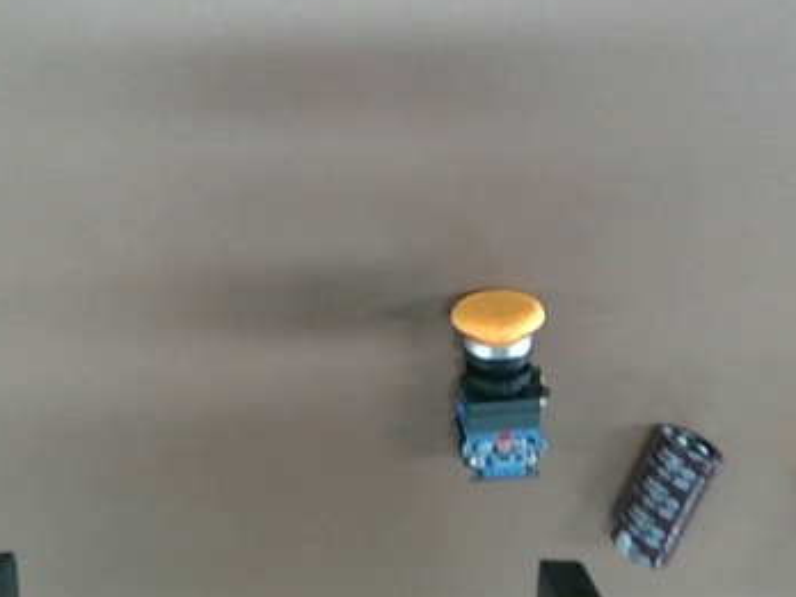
Answer false or true: the dark cylinder seen at 664,497 is to the right of the button seen at 499,380. True
Camera's view: is rightward or leftward the way to push the dark cylinder seen at 664,497 so it ends up touching the button seen at 499,380? Leftward
If you convert top-origin pixel y to y-up coordinates using y' = height - y, which has the larger y', the button seen at 499,380 or the dark cylinder seen at 664,497? The button
